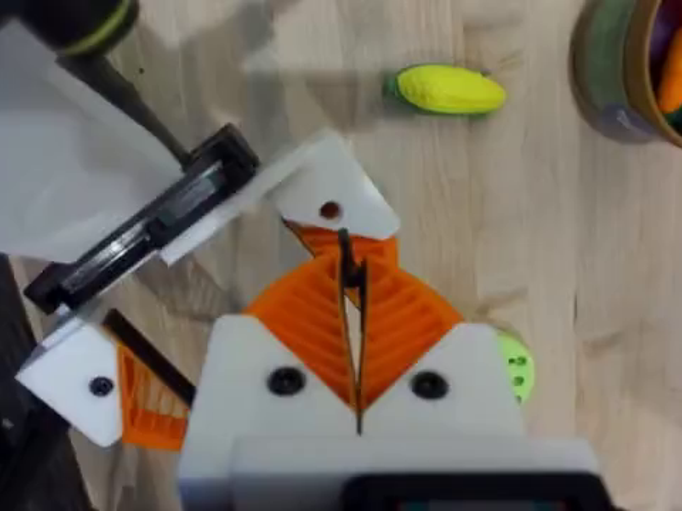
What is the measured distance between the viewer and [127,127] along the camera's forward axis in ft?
0.550

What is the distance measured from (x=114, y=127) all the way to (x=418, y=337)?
0.370 ft

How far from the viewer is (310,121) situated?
1.268ft

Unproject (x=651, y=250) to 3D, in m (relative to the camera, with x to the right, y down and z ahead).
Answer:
(0.274, -0.005, 0.456)

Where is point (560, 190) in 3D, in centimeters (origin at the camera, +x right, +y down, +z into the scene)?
(18.2, -5.4, 42.9)

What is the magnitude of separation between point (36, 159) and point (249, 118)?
9.99 inches

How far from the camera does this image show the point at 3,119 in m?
0.120

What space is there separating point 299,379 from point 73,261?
0.358 feet

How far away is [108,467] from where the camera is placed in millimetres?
454

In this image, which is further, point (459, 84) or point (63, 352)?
point (459, 84)

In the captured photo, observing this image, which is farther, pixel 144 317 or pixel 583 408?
pixel 583 408

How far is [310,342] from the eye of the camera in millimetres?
160

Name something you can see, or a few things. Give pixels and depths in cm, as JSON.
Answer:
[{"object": "yellow-green vegetable", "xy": [451, 88], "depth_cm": 36.1}, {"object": "green bucket", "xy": [594, 85], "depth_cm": 37.1}]

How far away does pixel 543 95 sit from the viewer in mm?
403

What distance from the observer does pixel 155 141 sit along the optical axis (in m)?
0.191

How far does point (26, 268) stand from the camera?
0.396 meters

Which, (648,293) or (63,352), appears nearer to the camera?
(63,352)

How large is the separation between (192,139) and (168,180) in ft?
0.658
